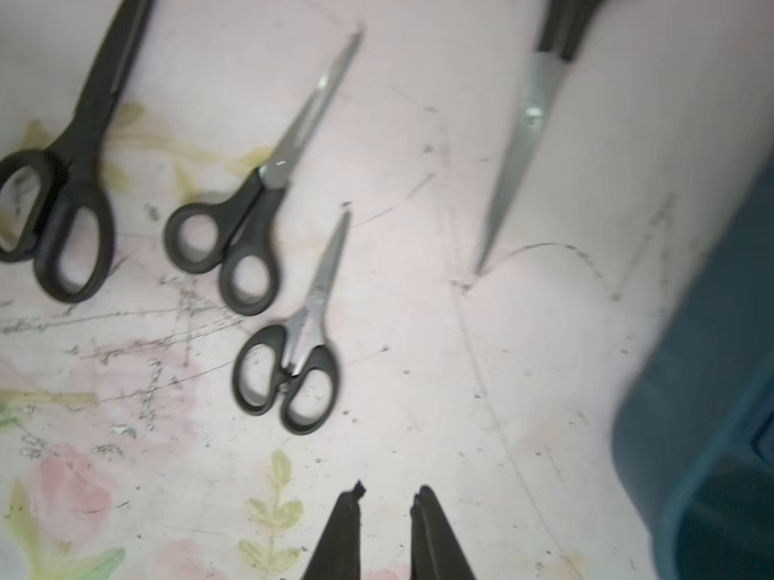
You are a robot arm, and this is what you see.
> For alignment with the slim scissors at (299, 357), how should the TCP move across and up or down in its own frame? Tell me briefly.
Shift 4.8 cm to the left and 2.7 cm down.
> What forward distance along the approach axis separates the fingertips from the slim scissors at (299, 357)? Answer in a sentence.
The approach depth from the fingertips to the slim scissors at (299, 357) is about 10.5 cm.
